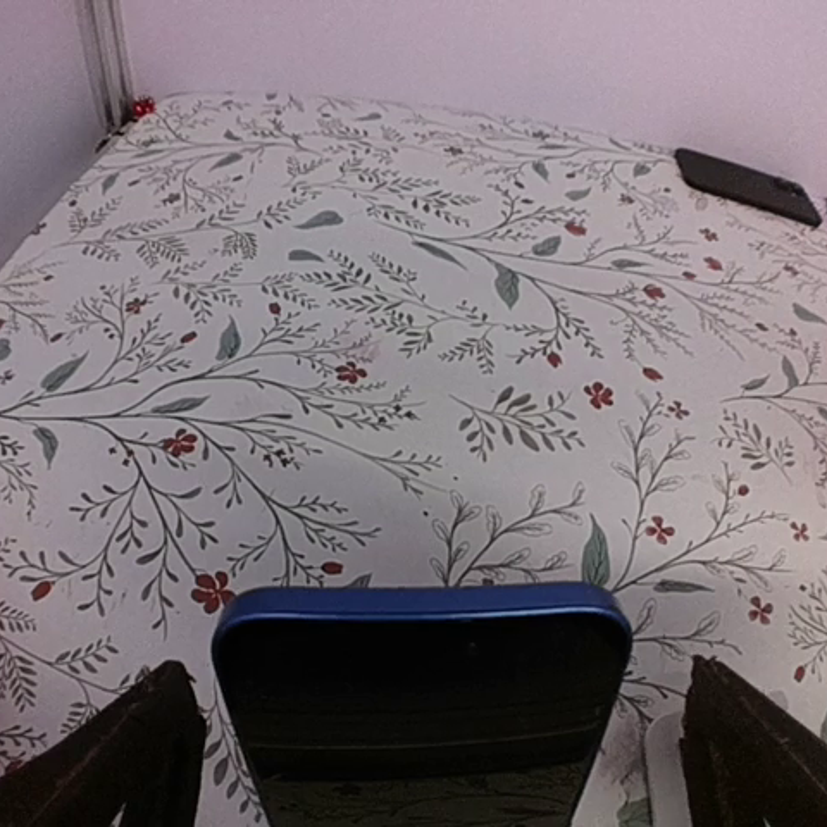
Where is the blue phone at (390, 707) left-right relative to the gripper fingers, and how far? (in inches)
The arm's lateral step to align the jaws with the blue phone at (390, 707) is 0.3 inches to the left.
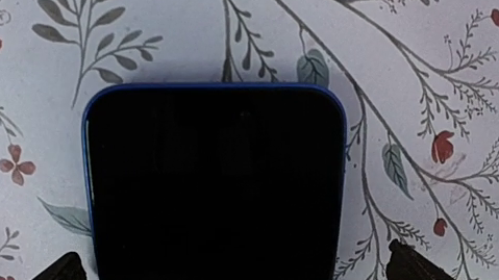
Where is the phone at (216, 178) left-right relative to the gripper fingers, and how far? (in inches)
The arm's lateral step to align the jaws with the phone at (216, 178) is 0.2 inches to the left.
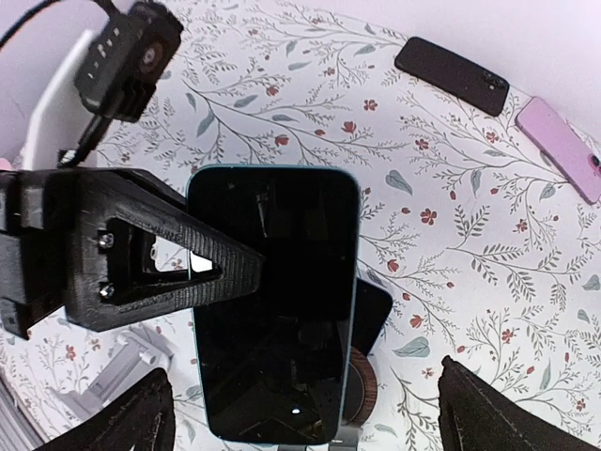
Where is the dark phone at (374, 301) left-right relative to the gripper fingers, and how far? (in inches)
The arm's lateral step to align the jaws with the dark phone at (374, 301) is 2.4 inches to the right.
